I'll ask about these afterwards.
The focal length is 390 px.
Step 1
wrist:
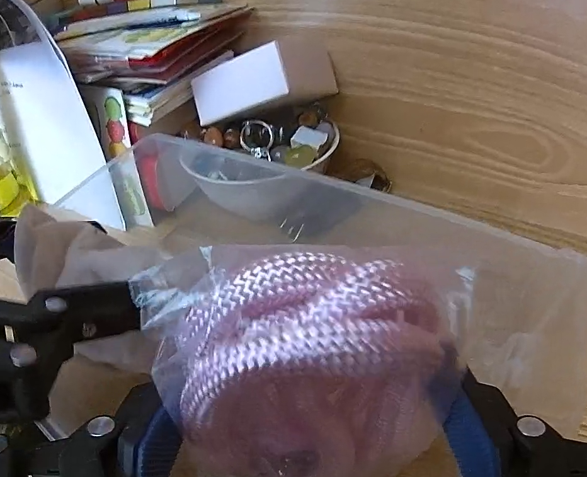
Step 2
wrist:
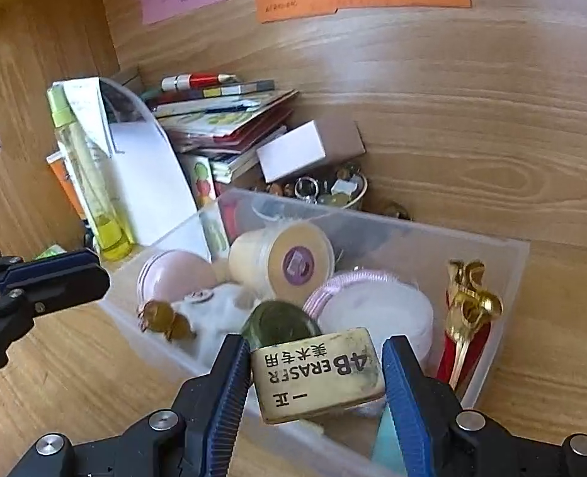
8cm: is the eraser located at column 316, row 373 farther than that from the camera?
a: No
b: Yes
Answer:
b
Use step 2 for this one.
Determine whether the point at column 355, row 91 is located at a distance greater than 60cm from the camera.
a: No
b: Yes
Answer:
a
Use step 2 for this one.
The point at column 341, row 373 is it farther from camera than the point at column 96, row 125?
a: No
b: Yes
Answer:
a
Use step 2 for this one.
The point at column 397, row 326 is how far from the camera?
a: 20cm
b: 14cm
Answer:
a
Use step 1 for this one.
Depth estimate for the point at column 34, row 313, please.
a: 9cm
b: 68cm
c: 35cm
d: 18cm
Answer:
a
